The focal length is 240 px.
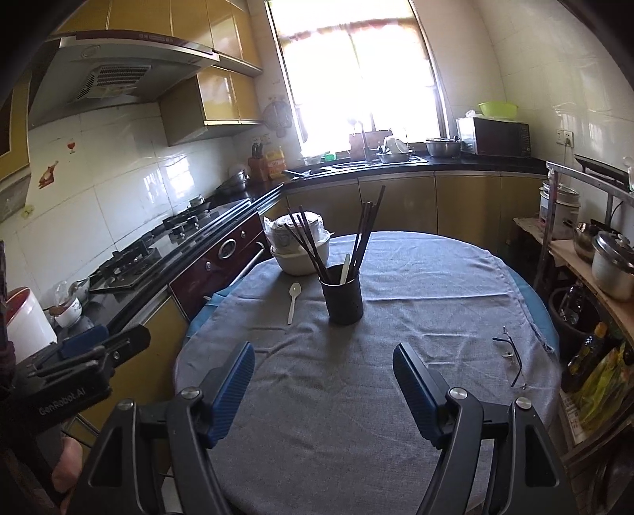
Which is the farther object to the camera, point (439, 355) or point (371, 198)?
point (371, 198)

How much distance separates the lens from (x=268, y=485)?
242 millimetres

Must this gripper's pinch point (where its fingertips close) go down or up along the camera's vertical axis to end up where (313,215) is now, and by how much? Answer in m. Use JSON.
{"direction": "up", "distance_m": 0.225}

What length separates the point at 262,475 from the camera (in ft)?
0.841

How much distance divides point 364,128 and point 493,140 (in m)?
0.955

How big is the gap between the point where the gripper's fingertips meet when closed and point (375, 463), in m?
0.251

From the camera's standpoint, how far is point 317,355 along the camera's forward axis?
444 mm

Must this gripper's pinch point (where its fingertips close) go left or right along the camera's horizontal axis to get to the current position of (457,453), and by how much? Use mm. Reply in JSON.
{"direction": "right", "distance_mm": 40}

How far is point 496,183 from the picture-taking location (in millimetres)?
1024

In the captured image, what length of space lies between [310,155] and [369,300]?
160.3 cm

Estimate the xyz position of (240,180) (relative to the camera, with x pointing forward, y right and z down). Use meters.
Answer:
(1.527, -0.557, -0.682)

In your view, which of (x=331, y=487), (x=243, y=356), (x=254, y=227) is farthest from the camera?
(x=254, y=227)

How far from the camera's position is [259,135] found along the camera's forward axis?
1.670m

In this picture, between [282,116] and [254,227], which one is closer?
[254,227]

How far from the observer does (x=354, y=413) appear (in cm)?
32.5

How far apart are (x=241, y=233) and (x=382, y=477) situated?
0.907 meters

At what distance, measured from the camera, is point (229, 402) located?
0.088m

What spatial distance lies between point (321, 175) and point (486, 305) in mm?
1142

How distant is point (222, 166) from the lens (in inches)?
63.11

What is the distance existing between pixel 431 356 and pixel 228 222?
2.592 ft

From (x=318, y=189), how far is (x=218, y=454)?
4.238ft

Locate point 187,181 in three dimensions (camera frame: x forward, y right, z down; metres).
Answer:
(1.277, -0.842, -0.611)

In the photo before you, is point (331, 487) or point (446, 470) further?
point (331, 487)

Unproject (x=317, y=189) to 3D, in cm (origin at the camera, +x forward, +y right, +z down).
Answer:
(130.4, -2.0, -50.3)

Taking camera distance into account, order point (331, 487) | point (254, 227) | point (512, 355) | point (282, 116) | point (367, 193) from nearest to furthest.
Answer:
point (331, 487)
point (512, 355)
point (254, 227)
point (367, 193)
point (282, 116)

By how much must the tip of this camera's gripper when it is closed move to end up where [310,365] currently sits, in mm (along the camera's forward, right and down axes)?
(297, -21, 123)

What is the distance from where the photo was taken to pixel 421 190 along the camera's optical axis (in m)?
1.180
